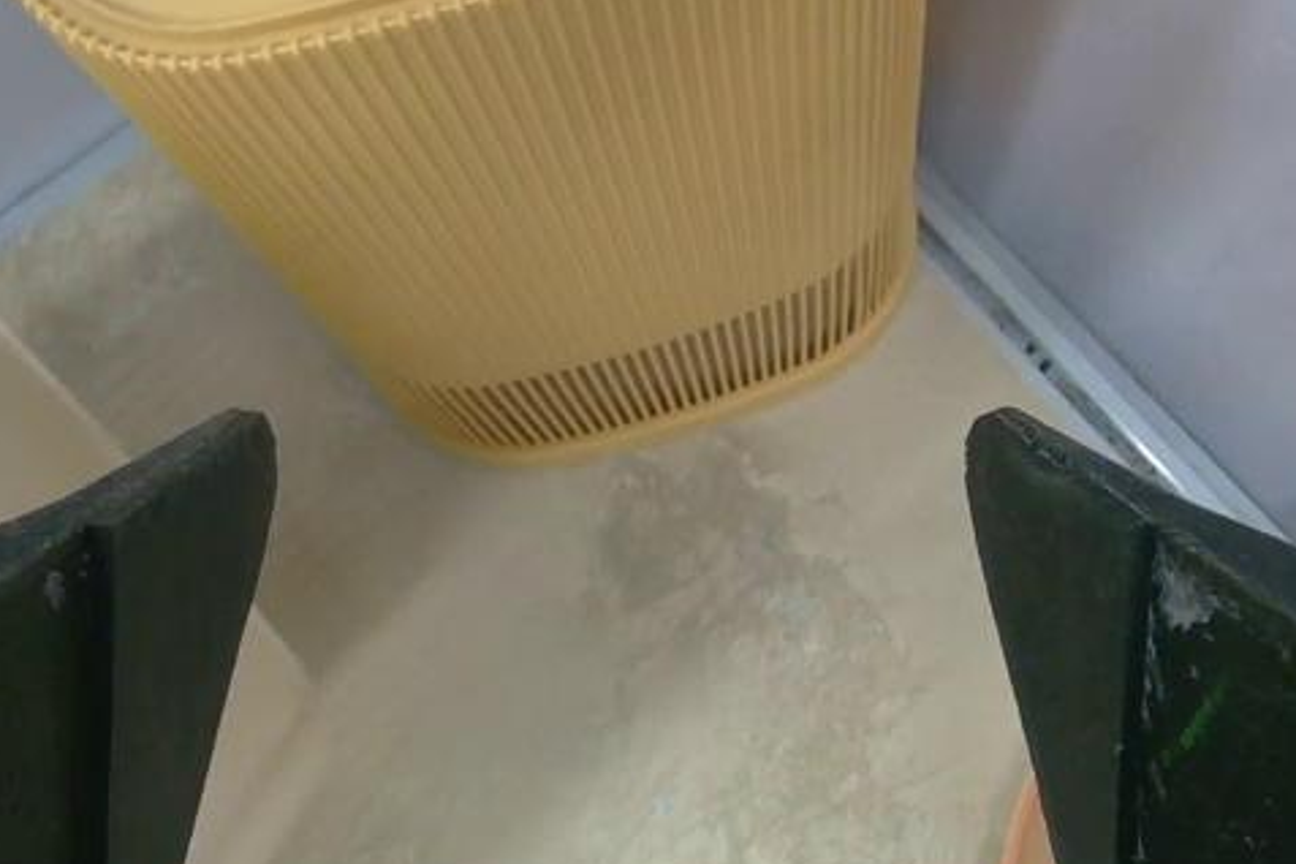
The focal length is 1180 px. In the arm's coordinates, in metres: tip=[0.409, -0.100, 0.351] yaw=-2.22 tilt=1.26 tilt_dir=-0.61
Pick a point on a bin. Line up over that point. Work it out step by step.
Bin: pixel (547, 50)
Where the gripper would land: (750, 649)
Offset right in the picture ≈ -0.024 m
Offset up in the picture ≈ 0.096 m
Picture right, in the arm's axes = (cos(yaw), sin(yaw)) = (cos(-2.22), sin(-2.22)) = (-0.605, -0.797)
Picture up, in the arm's axes = (-sin(yaw), cos(yaw)) = (0.797, -0.605)
Move = offset right * picture right + offset up * picture up = -0.024 * (-0.605, -0.797) + 0.096 * (0.797, -0.605) = (0.091, -0.039) m
New position = tip + move = (0.409, -0.100) + (0.091, -0.039) = (0.500, -0.139) m
Length of the move = sqrt(0.091^2 + (-0.039)^2) = 0.099 m
Lined up to begin with (within 0.02 m)? 0.099 >= 0.02, so no
